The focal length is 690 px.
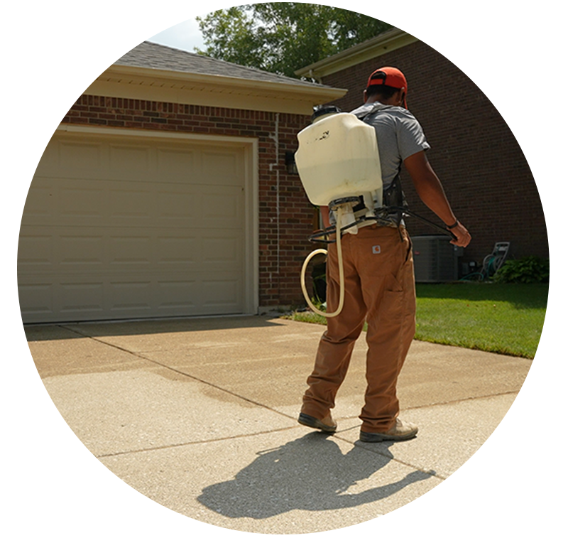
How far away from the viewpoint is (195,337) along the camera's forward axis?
827 centimetres

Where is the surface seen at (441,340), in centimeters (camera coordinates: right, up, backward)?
(177, -80, -781)

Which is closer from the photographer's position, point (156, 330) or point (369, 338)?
point (369, 338)

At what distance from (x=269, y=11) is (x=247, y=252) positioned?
88.0ft

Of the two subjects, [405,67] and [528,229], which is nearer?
[528,229]

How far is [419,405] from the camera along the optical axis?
493 cm

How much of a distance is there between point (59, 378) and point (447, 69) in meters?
15.0

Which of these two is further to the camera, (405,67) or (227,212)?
(405,67)

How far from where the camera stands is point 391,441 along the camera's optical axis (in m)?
4.06

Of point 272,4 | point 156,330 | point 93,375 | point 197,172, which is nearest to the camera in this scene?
point 93,375

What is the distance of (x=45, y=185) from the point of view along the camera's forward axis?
9.62 metres

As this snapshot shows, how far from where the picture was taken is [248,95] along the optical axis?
10539 mm

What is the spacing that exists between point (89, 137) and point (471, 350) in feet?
19.7

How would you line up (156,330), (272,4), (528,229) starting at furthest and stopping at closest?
1. (272,4)
2. (528,229)
3. (156,330)

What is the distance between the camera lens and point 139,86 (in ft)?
32.2

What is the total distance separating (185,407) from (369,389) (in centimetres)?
148

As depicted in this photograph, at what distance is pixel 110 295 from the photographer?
33.0 ft

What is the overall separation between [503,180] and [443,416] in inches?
522

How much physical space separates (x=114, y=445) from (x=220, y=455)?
647 millimetres

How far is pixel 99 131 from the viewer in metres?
9.76

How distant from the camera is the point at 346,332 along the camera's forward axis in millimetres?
4164

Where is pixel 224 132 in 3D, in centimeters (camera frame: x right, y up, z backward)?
(-90, 206, -1048)

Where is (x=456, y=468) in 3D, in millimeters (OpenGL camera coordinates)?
(902, -1041, -3617)
